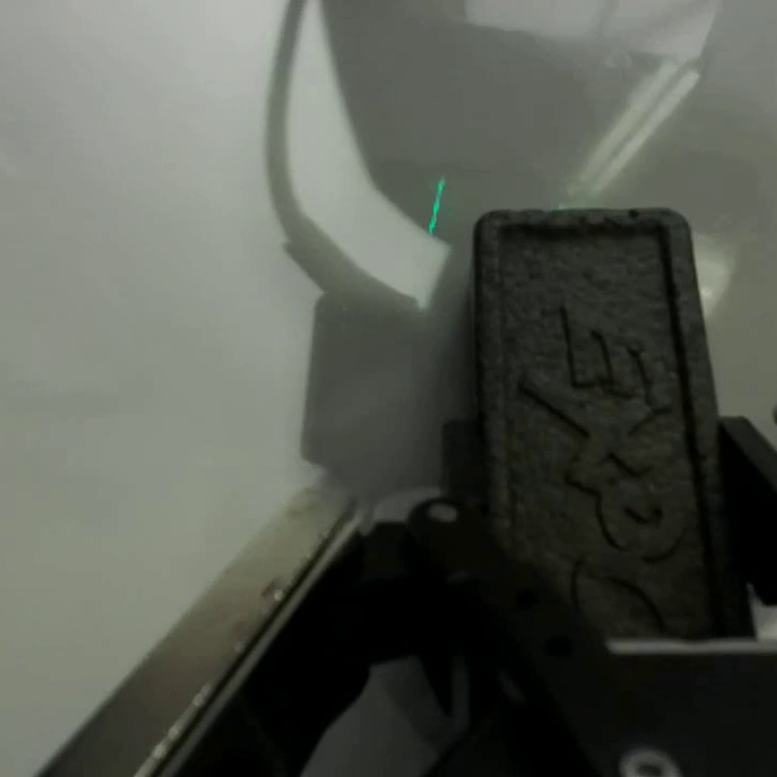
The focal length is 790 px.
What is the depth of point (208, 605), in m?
0.100
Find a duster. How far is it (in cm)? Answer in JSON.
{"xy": [594, 357], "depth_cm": 16.4}
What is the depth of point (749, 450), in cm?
14.9
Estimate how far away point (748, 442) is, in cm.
15.1
